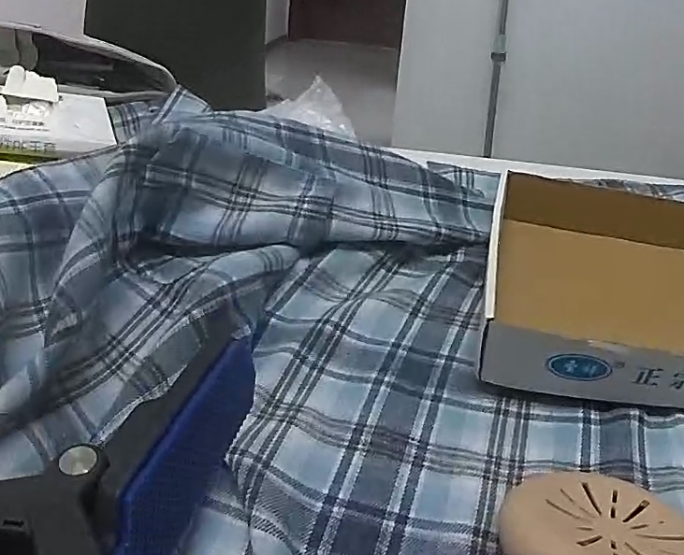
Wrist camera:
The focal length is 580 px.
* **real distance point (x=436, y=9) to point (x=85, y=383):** 4.4 feet.
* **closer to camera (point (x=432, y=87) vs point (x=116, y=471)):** Point (x=116, y=471).
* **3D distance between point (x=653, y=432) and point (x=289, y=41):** 13.7 feet.
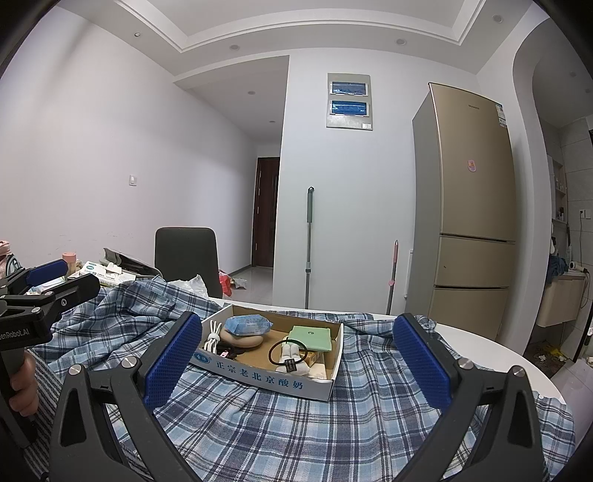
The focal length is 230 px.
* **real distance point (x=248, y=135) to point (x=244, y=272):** 8.2 feet.
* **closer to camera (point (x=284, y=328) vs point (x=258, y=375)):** Point (x=258, y=375).
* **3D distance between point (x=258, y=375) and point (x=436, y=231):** 3.4 feet.
